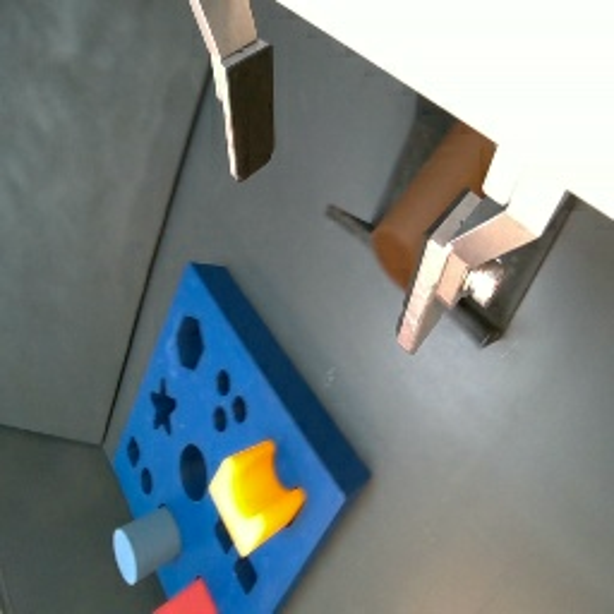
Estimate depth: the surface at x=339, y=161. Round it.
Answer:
34 cm.
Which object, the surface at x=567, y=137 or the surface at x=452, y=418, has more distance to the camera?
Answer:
The surface at x=452, y=418.
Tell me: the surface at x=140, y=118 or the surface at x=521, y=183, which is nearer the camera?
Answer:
The surface at x=521, y=183.
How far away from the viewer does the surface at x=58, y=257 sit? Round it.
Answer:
46 cm.
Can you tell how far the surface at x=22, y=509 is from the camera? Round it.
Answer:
47 cm.
